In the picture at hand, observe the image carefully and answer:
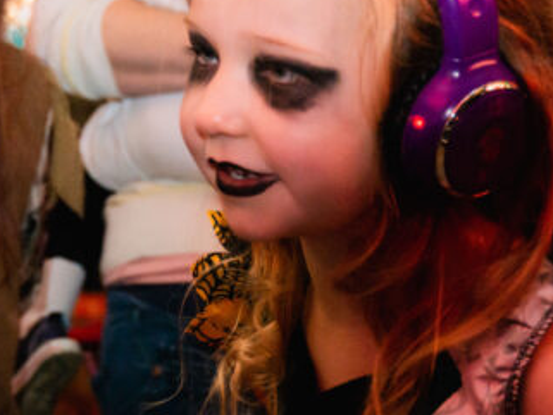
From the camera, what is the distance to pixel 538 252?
1167 mm

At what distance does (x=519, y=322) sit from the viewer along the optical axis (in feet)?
3.79

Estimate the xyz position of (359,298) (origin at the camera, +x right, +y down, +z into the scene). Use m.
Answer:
(0.07, 0.08, 1.28)

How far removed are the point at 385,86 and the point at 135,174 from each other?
615 millimetres

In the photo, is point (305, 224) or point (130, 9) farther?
point (130, 9)

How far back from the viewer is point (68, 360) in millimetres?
2071

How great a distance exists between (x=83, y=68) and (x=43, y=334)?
545mm

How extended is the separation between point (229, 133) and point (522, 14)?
10.2 inches

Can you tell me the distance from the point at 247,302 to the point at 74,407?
3.33 m

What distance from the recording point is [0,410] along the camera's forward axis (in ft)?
6.24

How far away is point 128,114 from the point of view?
1654 mm

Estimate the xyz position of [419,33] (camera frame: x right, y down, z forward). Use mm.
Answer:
(110, -134, 1110)

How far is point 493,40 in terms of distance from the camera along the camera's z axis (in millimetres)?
1075

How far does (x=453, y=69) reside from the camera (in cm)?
106

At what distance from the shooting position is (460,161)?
1059 millimetres

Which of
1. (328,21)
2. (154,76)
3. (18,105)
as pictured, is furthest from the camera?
(18,105)

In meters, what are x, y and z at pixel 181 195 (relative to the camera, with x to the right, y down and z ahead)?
(-0.11, -0.01, 1.62)

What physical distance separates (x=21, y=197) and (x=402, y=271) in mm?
847

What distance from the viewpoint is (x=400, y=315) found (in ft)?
3.99

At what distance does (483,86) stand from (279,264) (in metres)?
0.40

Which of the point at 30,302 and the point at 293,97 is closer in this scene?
the point at 293,97

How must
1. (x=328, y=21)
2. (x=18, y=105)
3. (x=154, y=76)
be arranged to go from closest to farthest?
(x=328, y=21) → (x=154, y=76) → (x=18, y=105)

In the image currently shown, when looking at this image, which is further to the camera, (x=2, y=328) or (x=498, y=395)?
(x=2, y=328)
